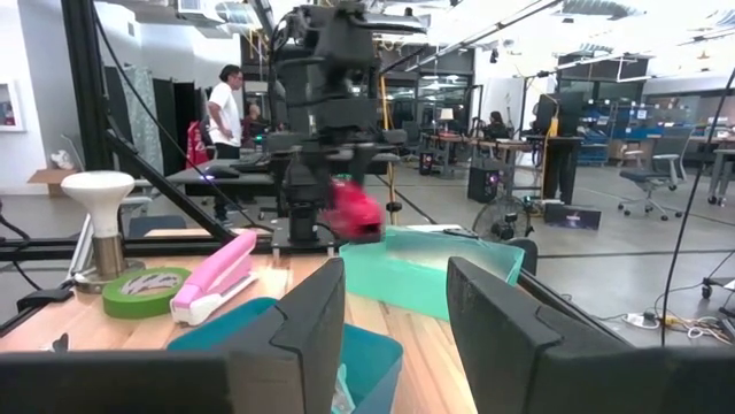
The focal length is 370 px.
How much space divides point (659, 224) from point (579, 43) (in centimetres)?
256.4

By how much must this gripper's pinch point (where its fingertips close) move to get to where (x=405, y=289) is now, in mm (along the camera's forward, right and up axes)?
(421, 49, -96)

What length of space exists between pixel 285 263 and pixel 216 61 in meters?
5.308

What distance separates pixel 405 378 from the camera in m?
0.390

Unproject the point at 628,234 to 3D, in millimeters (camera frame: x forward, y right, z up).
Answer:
(3696, 2659, -252)

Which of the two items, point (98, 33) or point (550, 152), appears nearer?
point (98, 33)

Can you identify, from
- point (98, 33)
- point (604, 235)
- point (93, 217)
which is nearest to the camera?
point (93, 217)

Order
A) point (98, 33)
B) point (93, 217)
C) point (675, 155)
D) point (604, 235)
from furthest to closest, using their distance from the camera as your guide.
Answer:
point (675, 155) > point (604, 235) > point (98, 33) > point (93, 217)

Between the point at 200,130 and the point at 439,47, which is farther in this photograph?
the point at 439,47

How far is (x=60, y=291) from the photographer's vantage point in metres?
0.551

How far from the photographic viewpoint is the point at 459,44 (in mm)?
5015

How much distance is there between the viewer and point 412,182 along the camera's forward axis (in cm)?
576.0

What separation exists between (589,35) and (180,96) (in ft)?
18.295

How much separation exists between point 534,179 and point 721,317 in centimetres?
266.2

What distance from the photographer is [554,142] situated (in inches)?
149.05

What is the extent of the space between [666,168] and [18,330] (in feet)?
16.891

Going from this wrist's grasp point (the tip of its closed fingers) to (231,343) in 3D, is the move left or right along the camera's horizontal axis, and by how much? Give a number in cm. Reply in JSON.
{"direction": "left", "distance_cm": 3.2}

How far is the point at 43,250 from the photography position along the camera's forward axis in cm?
68.8

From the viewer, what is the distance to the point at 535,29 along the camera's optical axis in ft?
16.306

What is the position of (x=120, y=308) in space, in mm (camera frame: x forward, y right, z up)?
(489, -324, -132)

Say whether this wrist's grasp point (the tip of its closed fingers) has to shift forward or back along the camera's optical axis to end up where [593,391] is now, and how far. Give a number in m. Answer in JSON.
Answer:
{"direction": "back", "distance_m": 0.061}

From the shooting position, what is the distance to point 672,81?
5.004 metres

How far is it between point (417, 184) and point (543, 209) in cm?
208.3

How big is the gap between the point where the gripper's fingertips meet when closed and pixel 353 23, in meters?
0.395

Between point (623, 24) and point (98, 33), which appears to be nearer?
point (98, 33)

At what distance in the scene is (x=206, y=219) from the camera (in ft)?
2.346

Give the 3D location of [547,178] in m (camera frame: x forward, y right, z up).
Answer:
(3.938, 1.950, 0.321)
